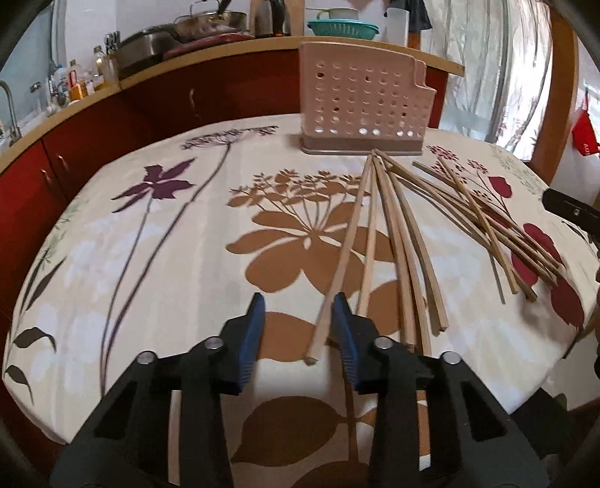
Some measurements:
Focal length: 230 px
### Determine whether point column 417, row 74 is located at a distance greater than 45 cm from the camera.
no

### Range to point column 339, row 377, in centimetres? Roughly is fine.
About 10 cm from the camera.

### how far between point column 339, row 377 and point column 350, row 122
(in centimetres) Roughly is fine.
27 cm

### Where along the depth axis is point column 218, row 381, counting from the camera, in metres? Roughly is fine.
Somewhere near 0.06 m.

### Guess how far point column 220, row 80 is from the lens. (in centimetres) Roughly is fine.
Roughly 52 cm.

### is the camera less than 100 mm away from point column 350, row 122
no

